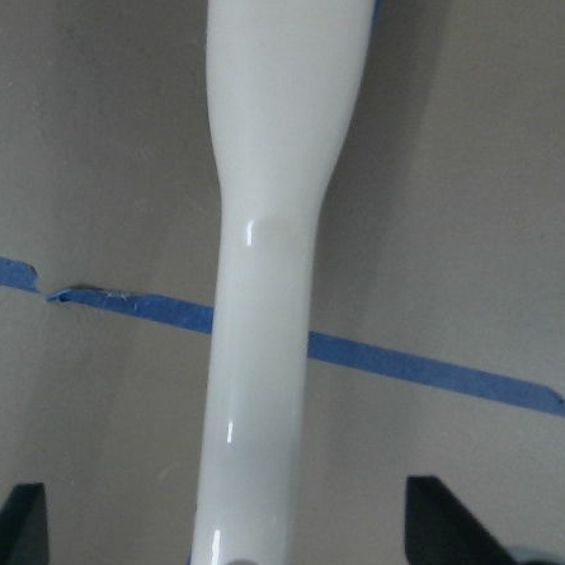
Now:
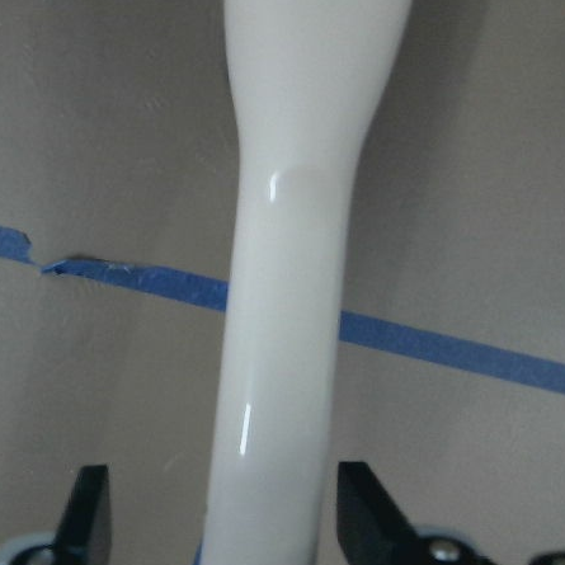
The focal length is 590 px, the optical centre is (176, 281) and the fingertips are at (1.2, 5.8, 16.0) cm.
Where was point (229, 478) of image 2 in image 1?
[215, 479]
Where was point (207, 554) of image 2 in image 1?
[200, 550]
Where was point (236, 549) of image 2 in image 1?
[223, 540]
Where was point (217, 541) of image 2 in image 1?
[206, 535]
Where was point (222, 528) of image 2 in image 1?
[210, 523]
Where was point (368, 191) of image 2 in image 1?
[337, 226]
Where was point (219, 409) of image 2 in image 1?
[205, 421]
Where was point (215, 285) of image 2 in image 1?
[203, 310]
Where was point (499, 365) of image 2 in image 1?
[458, 380]
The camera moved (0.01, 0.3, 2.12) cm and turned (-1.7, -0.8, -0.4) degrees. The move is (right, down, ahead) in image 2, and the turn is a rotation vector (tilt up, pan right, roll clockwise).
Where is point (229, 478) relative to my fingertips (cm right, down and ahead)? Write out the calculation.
Match in image 1: (215, 479)
Lens distortion: small, but there's too little parallax to triangulate reliably
Estimated depth ~ 13.9 cm
Right of the camera = (x - centre x) * depth / focal length = (229 - 176) * 13.9 / 590 = 1.2 cm
Down from the camera = (y - centre y) * depth / focal length = (478 - 281) * 13.9 / 590 = 4.6 cm
From the fingertips = (right, down, depth) - fingertips = (1.2, 4.6, 13.9) - (1.2, 5.8, 16.0) = (0.0, -1.2, -2.1) cm
Between the fingers? maybe
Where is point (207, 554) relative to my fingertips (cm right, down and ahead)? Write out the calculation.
Match in image 1: (200, 550)
Lens distortion: small
Corrected for the turn = (200, 550) rotated by (1.7, 0.8, 0.4) degrees = (206, 529)
Parallax in y = 529 - 554 = -25 px
Pixels from centre = 529 - 281 = 248 px
Depth = (focal length * move down - pixels from centre * move ahead) / parallax = (590 * 0.3 - 248 * 2.12) / (-25) = (177 - 525.76) / (-25) = -348.76 / (-25) = 14.0 cm
Right of the camera = (x - centre x) * depth / focal length = (207 - 176) * 14.0 / 590 = 0.7 cm
Down from the camera = (y - centre y) * depth / focal length = (554 - 281) * 14.0 / 590 = 6.5 cm
From the fingertips = (right, down, depth) - fingertips = (0.7, 6.5, 14.0) - (1.2, 5.8, 16.0) = (-0.5, 0.7, -2.0) cm
Between the fingers? yes
